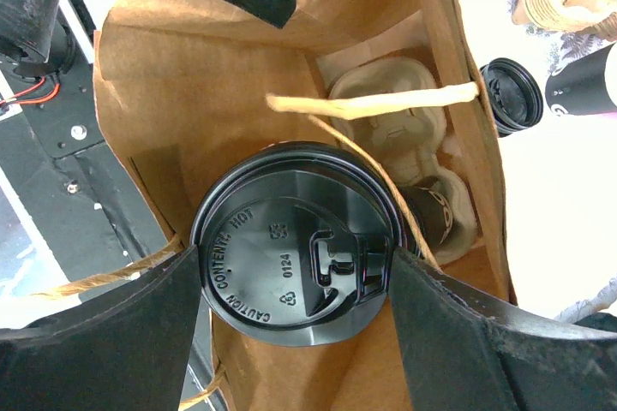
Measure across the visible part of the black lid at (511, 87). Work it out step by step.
Physical span ≈ 9.2 cm
Edge pixels: (503, 58), (524, 129)
Span in the image = √((524 - 503)² + (129 - 58)²) = 74 px
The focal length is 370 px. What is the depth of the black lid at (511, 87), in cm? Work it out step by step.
Distance from the camera = focal length · physical span / span in the image = 370 · 9.2 / 74 = 46.0 cm
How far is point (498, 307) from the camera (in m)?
0.085
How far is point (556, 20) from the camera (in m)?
0.434
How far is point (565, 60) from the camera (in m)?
0.516
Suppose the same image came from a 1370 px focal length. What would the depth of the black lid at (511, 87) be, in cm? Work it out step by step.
Distance from the camera = focal length · physical span / span in the image = 1370 · 9.2 / 74 = 170.3 cm
